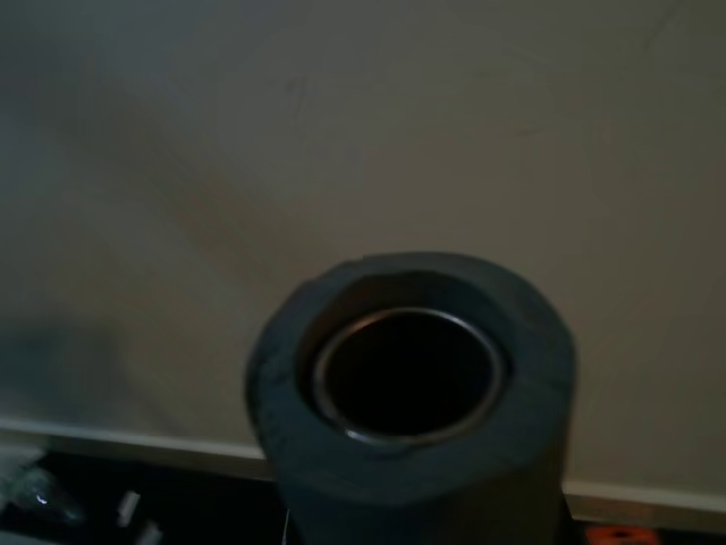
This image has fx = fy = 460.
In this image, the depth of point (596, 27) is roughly 23 centimeters.
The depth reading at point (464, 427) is 6 centimeters.
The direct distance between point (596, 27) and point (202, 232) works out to 32 centimeters.
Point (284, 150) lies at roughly 32 centimeters from the camera.
